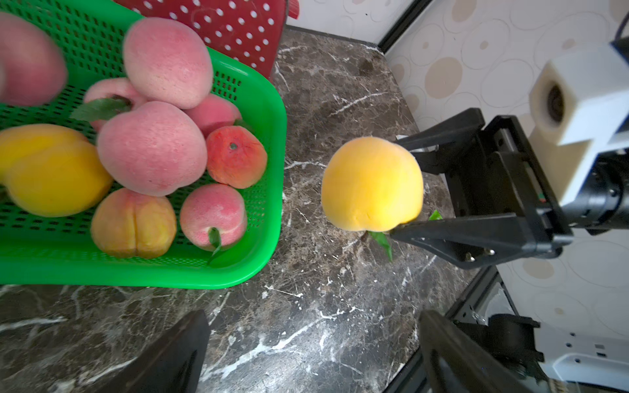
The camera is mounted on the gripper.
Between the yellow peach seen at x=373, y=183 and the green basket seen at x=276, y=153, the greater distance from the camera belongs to the green basket.
